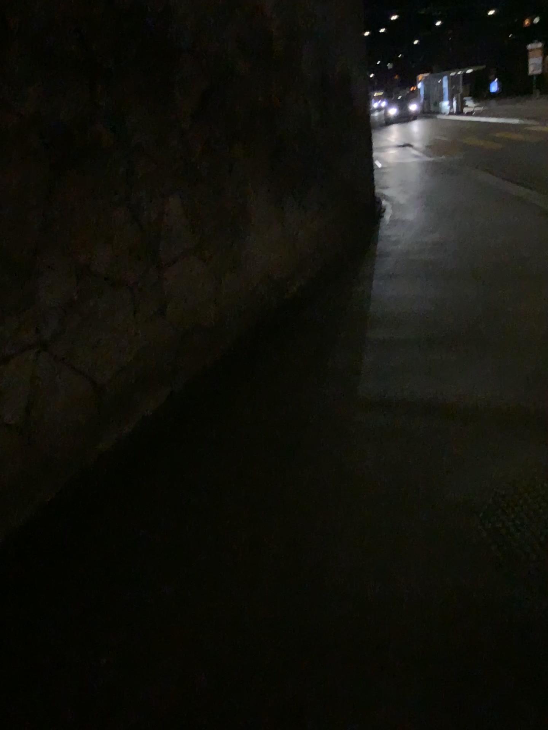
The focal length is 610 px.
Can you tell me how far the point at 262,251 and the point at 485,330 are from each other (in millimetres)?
1727

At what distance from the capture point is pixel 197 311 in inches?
147

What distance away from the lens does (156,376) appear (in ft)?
11.1

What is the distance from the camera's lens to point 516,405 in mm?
2980

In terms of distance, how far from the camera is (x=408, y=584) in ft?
6.43

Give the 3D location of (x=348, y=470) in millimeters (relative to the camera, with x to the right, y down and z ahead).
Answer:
(324, 488, 2607)

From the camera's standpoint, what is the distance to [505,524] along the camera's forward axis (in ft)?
7.11

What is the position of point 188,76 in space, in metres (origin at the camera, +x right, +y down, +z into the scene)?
(-0.49, -1.63, 3.54)

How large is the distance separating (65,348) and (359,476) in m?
1.40

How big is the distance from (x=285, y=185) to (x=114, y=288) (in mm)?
2361

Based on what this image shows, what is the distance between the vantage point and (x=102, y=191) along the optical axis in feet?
9.49

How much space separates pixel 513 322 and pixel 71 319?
2.81 m

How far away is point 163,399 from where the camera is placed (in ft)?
11.3

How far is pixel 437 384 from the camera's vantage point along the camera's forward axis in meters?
3.28

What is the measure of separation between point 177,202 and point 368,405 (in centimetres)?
158

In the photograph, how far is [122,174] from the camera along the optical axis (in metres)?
3.02

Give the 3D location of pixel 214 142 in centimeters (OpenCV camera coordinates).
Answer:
(-38, -138, 390)

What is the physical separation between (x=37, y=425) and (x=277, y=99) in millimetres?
3260
